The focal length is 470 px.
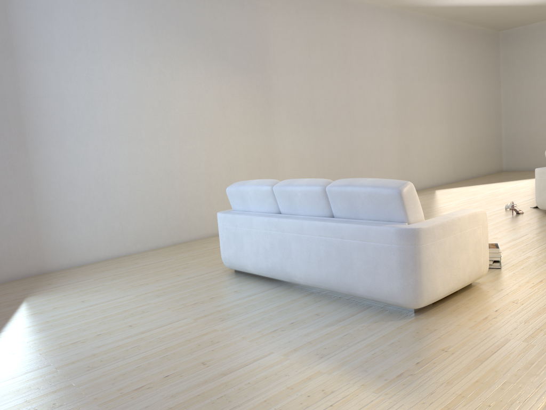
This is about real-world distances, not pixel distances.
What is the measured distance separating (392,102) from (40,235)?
6684 mm

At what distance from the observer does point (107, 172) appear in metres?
5.45

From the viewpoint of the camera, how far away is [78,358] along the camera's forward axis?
2753 mm

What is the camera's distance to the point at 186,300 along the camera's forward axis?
3.67 meters

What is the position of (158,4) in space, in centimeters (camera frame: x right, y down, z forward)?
(-141, -246, 580)

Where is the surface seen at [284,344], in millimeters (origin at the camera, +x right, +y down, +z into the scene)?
(69, 796, 2709)

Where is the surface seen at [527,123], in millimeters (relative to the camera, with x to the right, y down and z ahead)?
(6409, -2051, 11928)

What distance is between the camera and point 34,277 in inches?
193

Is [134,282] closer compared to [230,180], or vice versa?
[134,282]

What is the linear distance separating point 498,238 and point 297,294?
251 centimetres

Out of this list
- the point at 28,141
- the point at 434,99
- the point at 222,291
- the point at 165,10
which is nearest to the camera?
the point at 222,291

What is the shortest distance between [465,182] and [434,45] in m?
3.06

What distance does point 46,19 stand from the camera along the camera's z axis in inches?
195

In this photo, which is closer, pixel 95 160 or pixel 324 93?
pixel 95 160

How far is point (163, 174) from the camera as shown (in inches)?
233

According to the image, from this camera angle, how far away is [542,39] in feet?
37.5

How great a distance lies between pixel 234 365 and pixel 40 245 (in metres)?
3.40

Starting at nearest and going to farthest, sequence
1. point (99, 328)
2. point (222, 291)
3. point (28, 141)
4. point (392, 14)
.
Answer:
point (99, 328)
point (222, 291)
point (28, 141)
point (392, 14)

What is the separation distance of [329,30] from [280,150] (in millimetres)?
2314

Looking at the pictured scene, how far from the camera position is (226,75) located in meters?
6.51

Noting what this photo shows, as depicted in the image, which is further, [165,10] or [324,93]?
[324,93]

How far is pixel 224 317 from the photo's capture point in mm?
3233

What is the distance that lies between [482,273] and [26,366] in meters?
3.02
